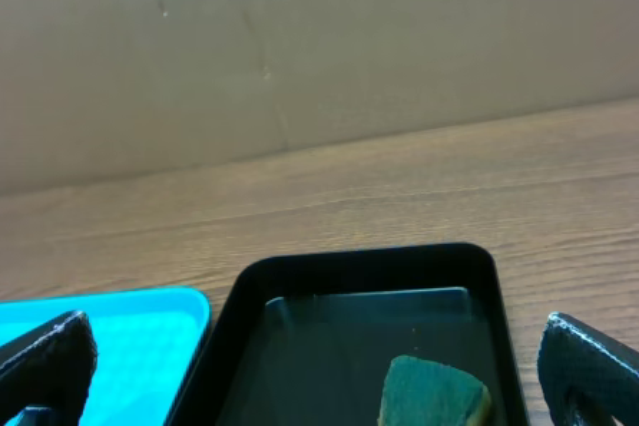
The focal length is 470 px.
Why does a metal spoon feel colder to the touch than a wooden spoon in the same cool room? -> Metal conducts heat away from the hand more quickly than wood does.
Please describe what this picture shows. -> A wood-grain surface holds a bright blue tray and a black tray containing a green block, with two dark gripper fingers visible at the left and right edges.
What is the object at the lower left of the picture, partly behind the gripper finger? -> A bright blue tray
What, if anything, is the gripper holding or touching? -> Nothing appears to be held
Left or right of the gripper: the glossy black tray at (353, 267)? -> For alignment with the glossy black tray at (353, 267), the direction of travel is right.
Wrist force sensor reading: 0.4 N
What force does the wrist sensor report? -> The wrist sensor reports a force of 0.4 N.
